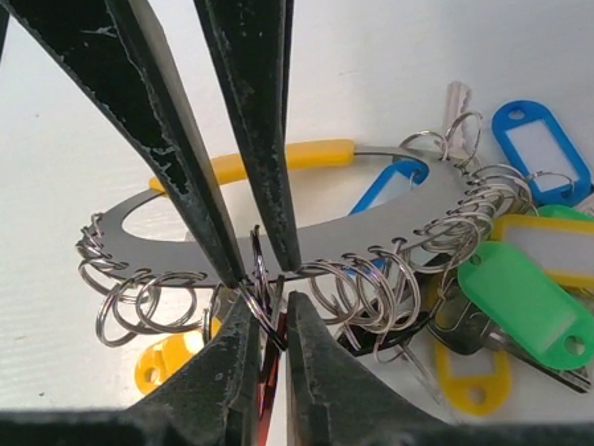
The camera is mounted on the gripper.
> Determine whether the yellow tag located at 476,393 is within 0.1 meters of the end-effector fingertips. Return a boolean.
True
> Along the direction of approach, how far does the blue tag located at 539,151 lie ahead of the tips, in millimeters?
75 millimeters.
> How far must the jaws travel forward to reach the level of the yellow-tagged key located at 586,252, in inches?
1.2 inches.
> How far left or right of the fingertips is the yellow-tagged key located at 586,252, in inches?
3.9 inches to the right.
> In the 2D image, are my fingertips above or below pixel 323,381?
Above.
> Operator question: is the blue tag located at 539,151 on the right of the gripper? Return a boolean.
True
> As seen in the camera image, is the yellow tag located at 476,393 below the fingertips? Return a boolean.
True.
